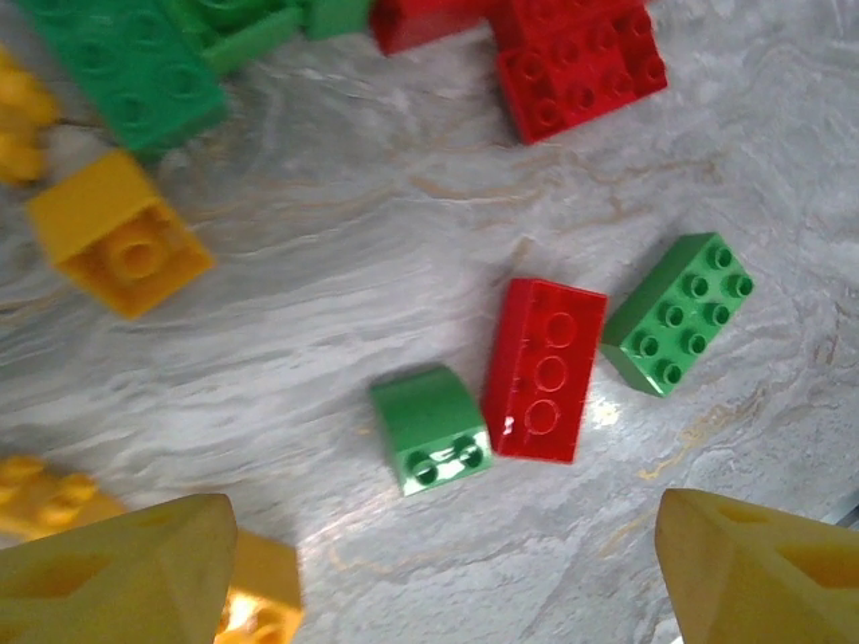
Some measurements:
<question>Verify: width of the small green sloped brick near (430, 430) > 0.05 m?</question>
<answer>no</answer>
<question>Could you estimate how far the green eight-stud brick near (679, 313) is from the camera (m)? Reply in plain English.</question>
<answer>Seen from the camera, the green eight-stud brick near (679, 313) lies at a depth of 0.205 m.</answer>
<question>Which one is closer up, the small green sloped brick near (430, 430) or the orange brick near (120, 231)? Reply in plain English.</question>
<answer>Looking at the small green sloped brick near (430, 430) and the orange brick near (120, 231), what sits nearer the lens is the orange brick.</answer>
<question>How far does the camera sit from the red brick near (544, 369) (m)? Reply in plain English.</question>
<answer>The red brick near (544, 369) sits 0.193 m from the camera.</answer>
